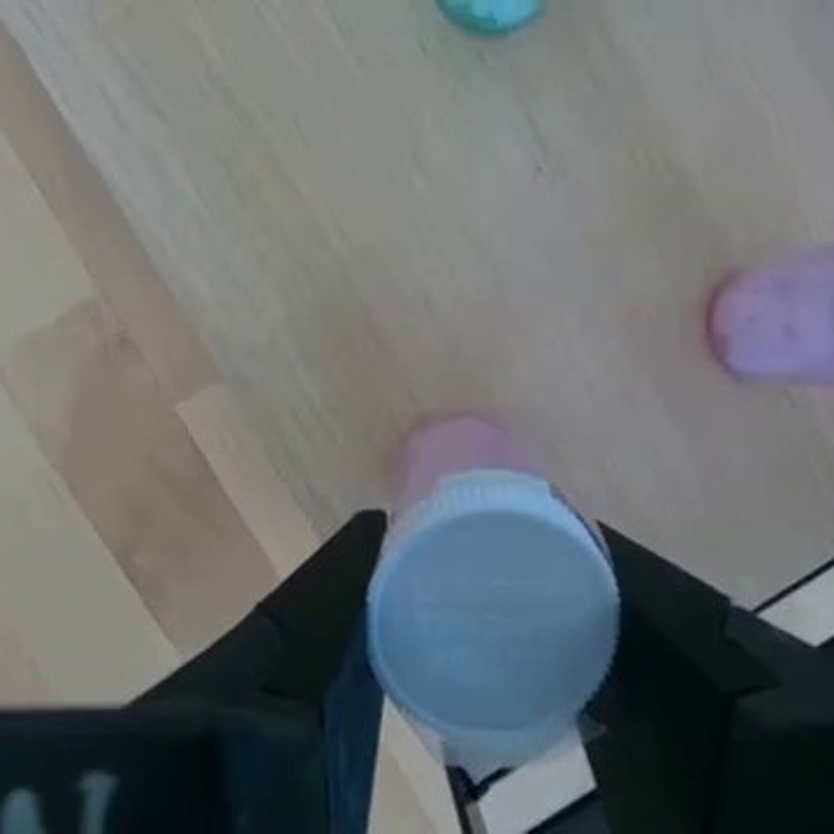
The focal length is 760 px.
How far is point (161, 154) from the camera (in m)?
0.127
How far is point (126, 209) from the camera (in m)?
0.127
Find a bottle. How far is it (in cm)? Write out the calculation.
Position in the image: (494, 624)
Edges: (380, 677), (576, 515)
Size in the image = √((576 - 380)² + (677 - 515)²) = 254 px
Real size ≈ 2.6 cm
Depth = focal length · real size / size in the image = 760 · 2.6 / 254 = 7.8 cm
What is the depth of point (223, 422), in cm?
27.7
